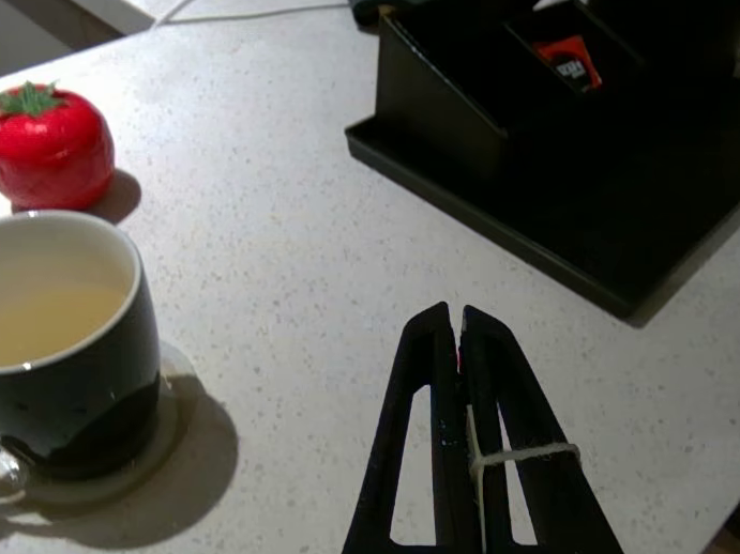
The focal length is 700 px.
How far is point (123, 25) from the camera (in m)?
0.67
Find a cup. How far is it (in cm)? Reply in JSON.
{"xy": [21, 313], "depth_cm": 31.0}
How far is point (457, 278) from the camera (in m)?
0.44
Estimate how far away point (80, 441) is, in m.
0.30
